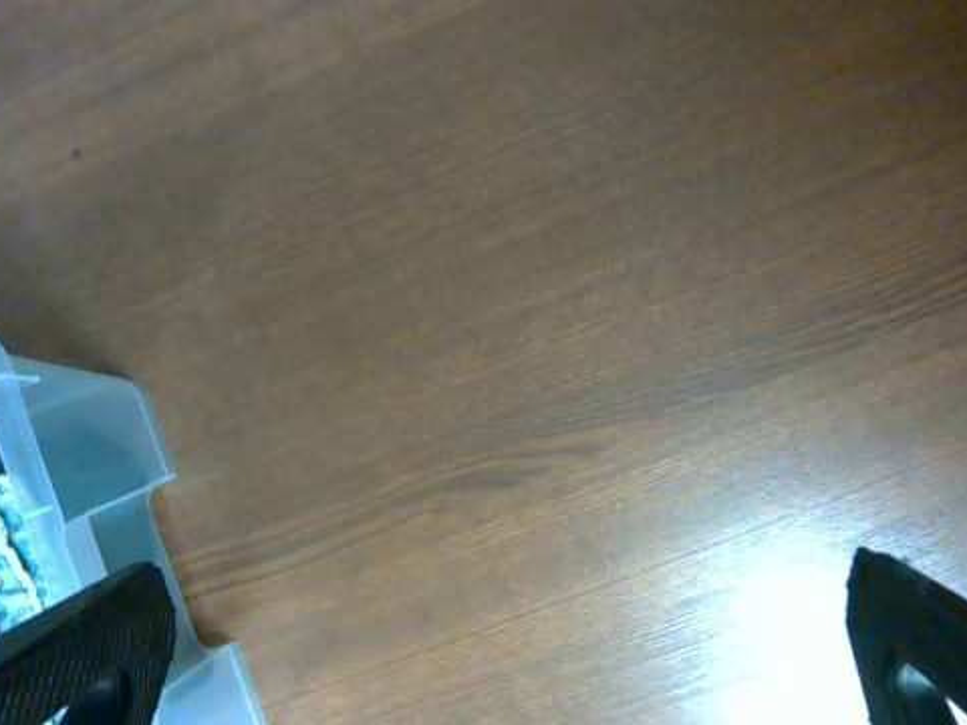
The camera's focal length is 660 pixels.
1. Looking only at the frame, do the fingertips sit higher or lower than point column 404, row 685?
higher
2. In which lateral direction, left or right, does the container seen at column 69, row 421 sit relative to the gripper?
left
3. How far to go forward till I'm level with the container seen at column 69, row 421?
about 18.5 centimetres
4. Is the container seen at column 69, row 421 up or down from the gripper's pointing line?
down
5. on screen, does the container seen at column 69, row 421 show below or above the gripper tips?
above
